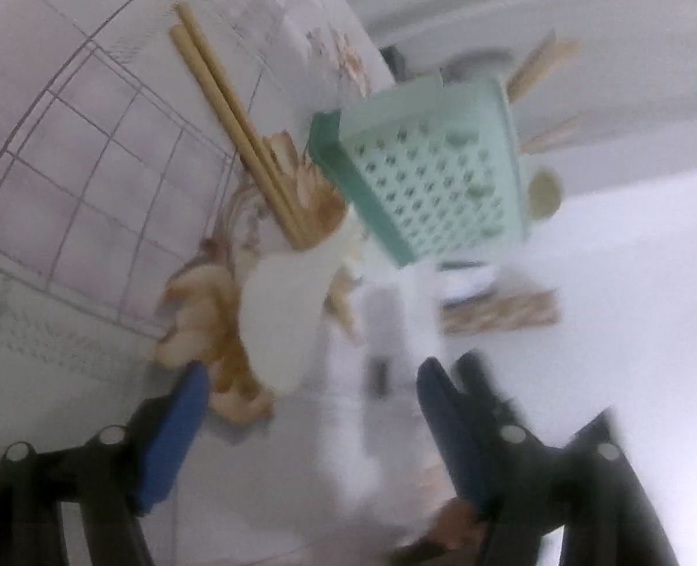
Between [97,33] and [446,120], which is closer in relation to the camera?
[97,33]

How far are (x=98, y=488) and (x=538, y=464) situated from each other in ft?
0.327

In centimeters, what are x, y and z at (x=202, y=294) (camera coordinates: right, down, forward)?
(-6.0, 0.5, 13.9)

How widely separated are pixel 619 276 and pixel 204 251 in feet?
6.464

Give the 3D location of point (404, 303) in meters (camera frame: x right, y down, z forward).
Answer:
(0.059, 0.021, 0.372)

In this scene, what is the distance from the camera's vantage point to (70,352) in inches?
3.23

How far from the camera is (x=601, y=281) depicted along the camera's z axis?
1.499 m

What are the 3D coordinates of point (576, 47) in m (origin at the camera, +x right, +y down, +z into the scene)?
(0.186, -0.180, 0.190)

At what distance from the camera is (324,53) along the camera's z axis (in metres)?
0.309

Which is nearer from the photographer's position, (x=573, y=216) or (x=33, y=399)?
(x=33, y=399)

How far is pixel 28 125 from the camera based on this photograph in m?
0.071

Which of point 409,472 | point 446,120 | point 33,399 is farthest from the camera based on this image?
point 409,472

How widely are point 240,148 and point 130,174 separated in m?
0.074

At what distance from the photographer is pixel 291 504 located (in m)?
0.163

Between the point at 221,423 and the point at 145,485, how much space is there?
0.073 meters

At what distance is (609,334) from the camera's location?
1.400 meters

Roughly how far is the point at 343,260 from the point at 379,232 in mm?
77

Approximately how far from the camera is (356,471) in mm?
229

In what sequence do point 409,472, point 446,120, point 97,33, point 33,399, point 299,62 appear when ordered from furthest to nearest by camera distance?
point 409,472
point 299,62
point 446,120
point 97,33
point 33,399

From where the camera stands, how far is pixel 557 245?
1568 millimetres

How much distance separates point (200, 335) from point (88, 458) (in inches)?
2.95

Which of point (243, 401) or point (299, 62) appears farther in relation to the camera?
point (299, 62)

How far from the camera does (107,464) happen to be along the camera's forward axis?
6.3 centimetres
